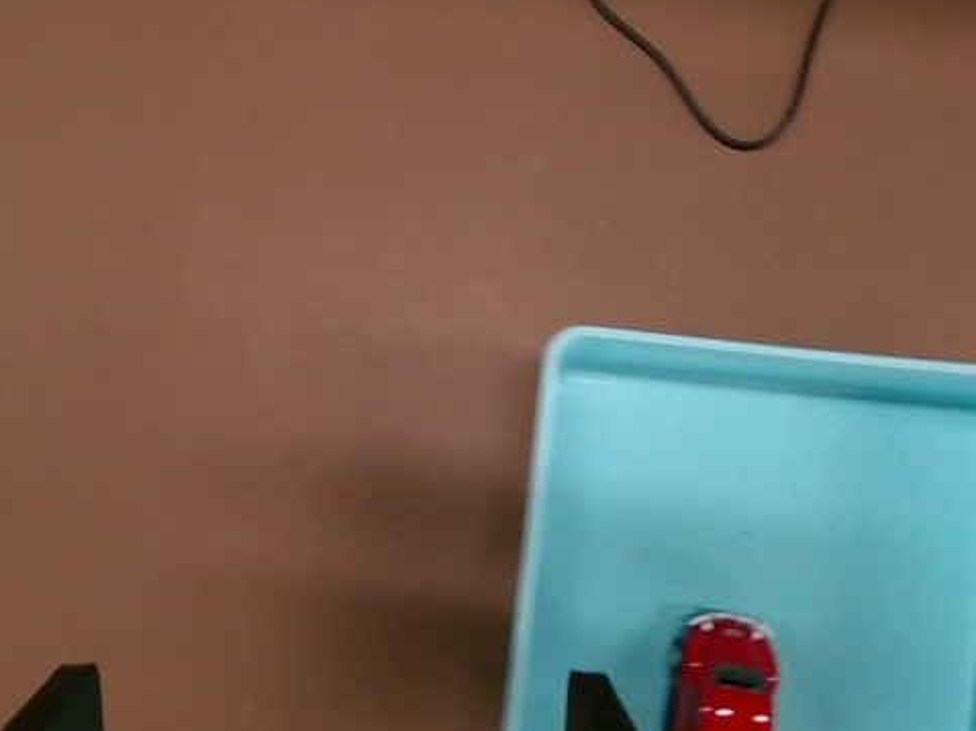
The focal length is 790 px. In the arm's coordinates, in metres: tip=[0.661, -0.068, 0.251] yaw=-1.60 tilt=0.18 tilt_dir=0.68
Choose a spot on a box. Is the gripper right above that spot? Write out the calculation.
Box: pixel (754, 462)
Spot straight below the gripper: (426, 527)
Error right in the picture ≈ 0.165 m
Error up in the picture ≈ 0.033 m
Picture right, in the arm's axes = (cos(yaw), sin(yaw)) = (cos(-1.60), sin(-1.60)) = (-0.029, -1.000)
Picture up, in the arm's axes = (-sin(yaw), cos(yaw)) = (1.000, -0.029)
Move = error right × picture right + error up × picture up = 0.165 × (-0.029, -1.000) + 0.033 × (1.000, -0.029) = (0.028, -0.166) m
Goal = tip + move = (0.661, -0.068) + (0.028, -0.166) = (0.689, -0.234) m
Length of the move = √(0.028² + (-0.166)²) = 0.168 m
Lined up (within 0.02 m)? 0.168 ≥ 0.02, so no
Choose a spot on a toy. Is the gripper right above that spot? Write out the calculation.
Toy: pixel (723, 699)
Spot straight below the gripper: (426, 527)
Error right in the picture ≈ 0.138 m
Error up in the picture ≈ -0.073 m
Picture right, in the arm's axes = (cos(yaw), sin(yaw)) = (cos(-1.60), sin(-1.60)) = (-0.029, -1.000)
Picture up, in the arm's axes = (-sin(yaw), cos(yaw)) = (1.000, -0.029)
Move = error right × picture right + error up × picture up = 0.138 × (-0.029, -1.000) + (-0.073) × (1.000, -0.029) = (-0.077, -0.136) m
Goal = tip + move = (0.661, -0.068) + (-0.077, -0.136) = (0.584, -0.204) m
Length of the move = √((-0.077)² + (-0.136)²) = 0.156 m
Lined up (within 0.02 m)? 0.156 ≥ 0.02, so no
